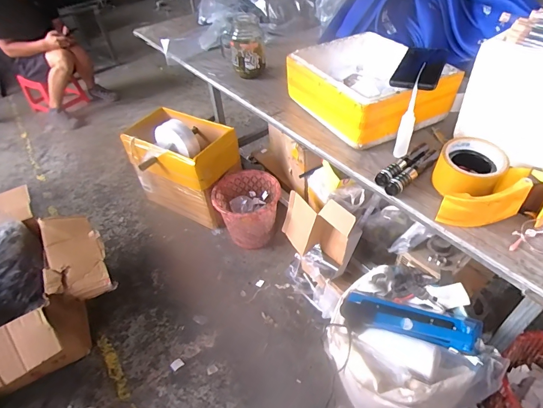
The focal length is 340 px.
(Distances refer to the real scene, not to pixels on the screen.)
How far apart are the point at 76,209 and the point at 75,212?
22 mm

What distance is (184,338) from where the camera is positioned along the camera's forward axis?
47.87 inches

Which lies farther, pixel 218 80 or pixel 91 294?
pixel 91 294

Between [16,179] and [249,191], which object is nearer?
[249,191]

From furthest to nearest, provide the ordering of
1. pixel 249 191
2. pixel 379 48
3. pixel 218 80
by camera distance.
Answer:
pixel 249 191
pixel 218 80
pixel 379 48

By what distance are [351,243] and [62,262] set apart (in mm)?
964

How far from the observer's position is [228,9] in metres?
1.050

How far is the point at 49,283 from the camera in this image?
3.502 ft

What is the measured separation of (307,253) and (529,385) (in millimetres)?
746

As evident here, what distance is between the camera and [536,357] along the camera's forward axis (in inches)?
36.77

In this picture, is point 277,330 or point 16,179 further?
point 16,179

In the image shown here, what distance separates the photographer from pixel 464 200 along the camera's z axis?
45.6 cm

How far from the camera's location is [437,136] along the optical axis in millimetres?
643

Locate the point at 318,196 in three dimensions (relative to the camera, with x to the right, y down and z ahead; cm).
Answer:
(17.0, -2.7, 121.6)

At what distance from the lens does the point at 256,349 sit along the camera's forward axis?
115.9 centimetres

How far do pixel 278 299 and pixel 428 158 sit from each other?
881 millimetres

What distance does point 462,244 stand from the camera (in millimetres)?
475

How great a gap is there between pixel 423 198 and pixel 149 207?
1424mm

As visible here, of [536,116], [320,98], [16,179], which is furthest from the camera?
[16,179]

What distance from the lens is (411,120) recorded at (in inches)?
22.46

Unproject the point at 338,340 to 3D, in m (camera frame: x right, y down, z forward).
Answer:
(0.162, 0.328, 0.807)

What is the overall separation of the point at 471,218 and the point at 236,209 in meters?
1.034

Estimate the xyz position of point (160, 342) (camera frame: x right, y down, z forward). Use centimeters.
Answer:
(-39.8, 49.8, 120.9)
